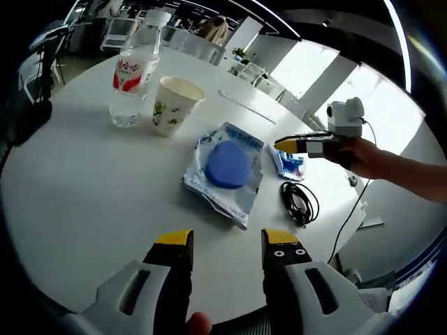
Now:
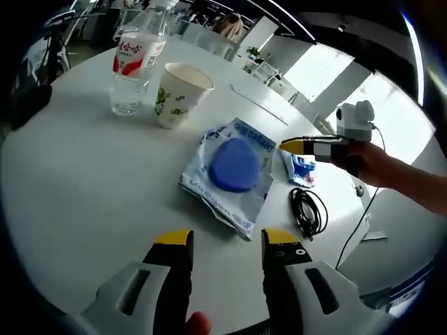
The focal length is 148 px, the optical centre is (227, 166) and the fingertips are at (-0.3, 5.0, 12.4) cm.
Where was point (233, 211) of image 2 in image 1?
[229, 205]
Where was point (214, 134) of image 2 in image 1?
[207, 138]
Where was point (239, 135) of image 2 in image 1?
[229, 138]
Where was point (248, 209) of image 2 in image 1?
[242, 203]
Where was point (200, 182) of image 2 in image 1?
[199, 181]
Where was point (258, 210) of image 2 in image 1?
[252, 203]
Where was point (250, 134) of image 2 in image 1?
[239, 136]
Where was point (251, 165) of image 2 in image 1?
[242, 164]
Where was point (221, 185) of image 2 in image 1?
[217, 183]
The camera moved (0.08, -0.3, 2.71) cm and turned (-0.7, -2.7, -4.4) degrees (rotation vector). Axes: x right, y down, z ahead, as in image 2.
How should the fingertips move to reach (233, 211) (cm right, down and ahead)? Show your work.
In image 1: (229, 205)
Lens distortion: small
Corrected for the turn = (229, 205) rotated by (0.7, 2.7, 4.4) degrees = (233, 203)
Shift in y = 203 - 211 = -8 px, too small to triangulate
Depth: about 16.5 cm
Right of the camera: about 0.6 cm
Down from the camera: about 5.3 cm
From the fingertips = (right, down, depth) - fingertips = (0.6, 5.3, 16.5) - (-0.3, 5.0, 12.4) = (0.9, 0.3, 4.1) cm
Would closing now pinch that exact spot? no
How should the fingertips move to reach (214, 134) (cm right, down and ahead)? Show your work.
In image 1: (207, 138)
Lens distortion: small
Corrected for the turn = (207, 138) rotated by (0.7, 2.7, 4.4) degrees = (216, 135)
Shift in x = 216 - 214 = 2 px, too small to triangulate
Depth: about 23.3 cm
Right of the camera = (x - centre x) * depth / focal length = (214 - 227) * 23.3 / 148 = -2.0 cm
Down from the camera = (y - centre y) * depth / focal length = (134 - 166) * 23.3 / 148 = -5.0 cm
From the fingertips = (right, down, depth) - fingertips = (-2.0, -5.0, 23.3) - (-0.3, 5.0, 12.4) = (-1.7, -10.0, 10.9) cm
Would closing now pinch that exact spot? no
